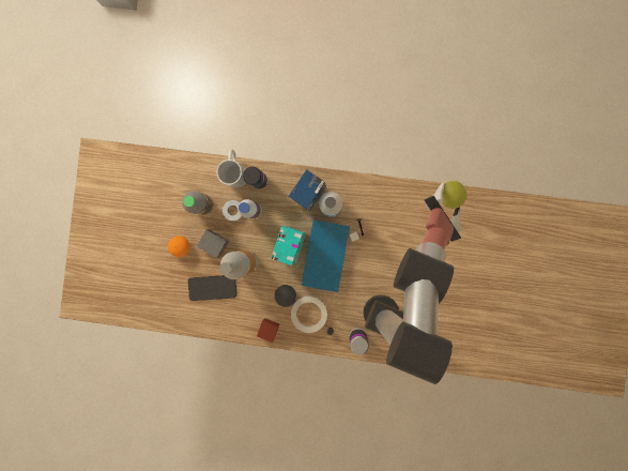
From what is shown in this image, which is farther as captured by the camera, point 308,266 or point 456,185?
point 308,266

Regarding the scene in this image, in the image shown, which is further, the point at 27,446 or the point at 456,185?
the point at 27,446

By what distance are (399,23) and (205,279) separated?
1.486 meters

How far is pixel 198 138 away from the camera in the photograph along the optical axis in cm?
238.8

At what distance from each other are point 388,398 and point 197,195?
54.27 inches

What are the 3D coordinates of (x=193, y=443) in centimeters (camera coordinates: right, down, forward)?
(-55.4, 95.4, 239.5)

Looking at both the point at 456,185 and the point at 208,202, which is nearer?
the point at 456,185

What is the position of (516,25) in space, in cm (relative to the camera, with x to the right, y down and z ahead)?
(88.8, -92.3, 232.0)

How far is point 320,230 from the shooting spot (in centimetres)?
156.6

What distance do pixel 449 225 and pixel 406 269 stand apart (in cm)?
22.7

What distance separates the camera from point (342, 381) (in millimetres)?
2361

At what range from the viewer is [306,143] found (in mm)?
2365

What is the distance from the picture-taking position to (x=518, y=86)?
91.36 inches

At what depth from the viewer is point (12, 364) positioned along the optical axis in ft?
7.981

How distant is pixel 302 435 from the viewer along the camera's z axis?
7.779 feet

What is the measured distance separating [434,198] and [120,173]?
3.280ft

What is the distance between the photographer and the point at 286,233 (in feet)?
4.743
